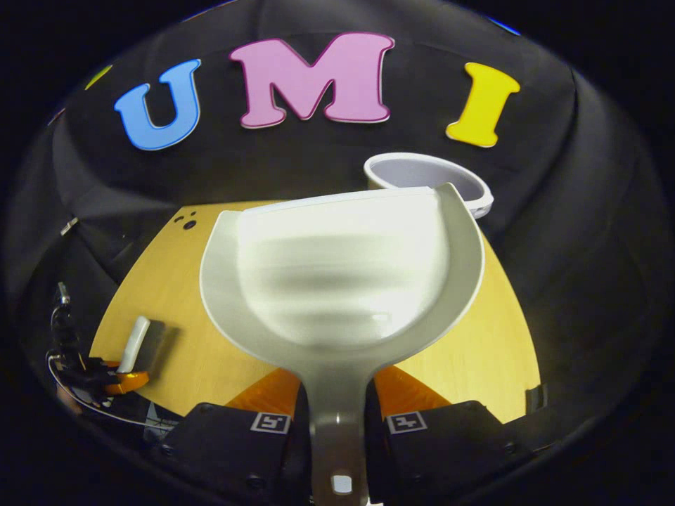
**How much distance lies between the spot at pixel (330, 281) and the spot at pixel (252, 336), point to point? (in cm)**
6.8

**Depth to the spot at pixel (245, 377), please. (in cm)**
31.5

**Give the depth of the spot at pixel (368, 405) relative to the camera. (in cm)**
7.7

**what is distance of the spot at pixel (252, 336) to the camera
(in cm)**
12.0

